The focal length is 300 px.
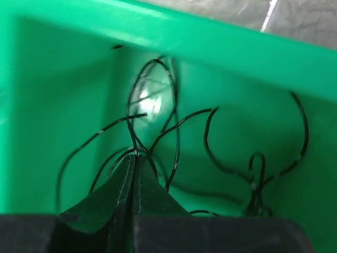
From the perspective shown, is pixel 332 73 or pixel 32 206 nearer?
pixel 332 73

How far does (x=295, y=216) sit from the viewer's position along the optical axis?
126 millimetres

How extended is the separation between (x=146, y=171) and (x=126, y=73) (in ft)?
0.190

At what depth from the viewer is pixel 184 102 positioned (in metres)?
0.150

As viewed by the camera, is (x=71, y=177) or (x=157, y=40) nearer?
(x=157, y=40)

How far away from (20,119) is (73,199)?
0.254 feet

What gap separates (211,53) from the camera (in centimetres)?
6.7

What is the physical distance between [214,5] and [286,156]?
79 millimetres

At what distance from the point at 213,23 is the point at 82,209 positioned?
0.187 feet

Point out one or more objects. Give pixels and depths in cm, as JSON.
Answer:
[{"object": "green bin", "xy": [202, 35], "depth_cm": 6.6}]

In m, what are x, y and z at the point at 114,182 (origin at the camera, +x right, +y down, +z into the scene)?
(-0.019, 0.020, 0.103)

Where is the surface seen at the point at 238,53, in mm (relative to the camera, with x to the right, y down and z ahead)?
(15, -16, 66)

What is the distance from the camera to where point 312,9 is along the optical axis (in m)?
0.130

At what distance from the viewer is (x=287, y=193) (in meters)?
0.145

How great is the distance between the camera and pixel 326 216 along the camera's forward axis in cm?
9.9

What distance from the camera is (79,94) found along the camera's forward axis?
124mm

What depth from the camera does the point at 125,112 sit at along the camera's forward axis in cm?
15.9

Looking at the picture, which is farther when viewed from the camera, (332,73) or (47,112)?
(47,112)
